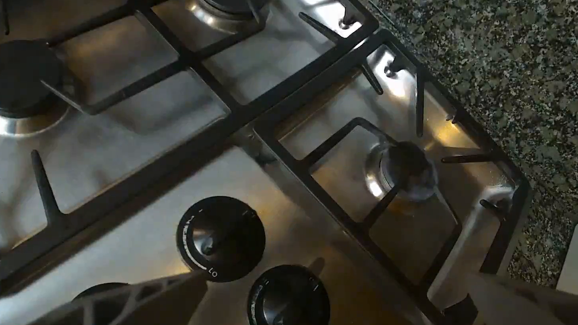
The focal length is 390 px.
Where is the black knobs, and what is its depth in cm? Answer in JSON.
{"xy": [287, 306], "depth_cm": 28.7}
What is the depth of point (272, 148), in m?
0.33
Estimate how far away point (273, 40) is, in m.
0.41
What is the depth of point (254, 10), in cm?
39.9
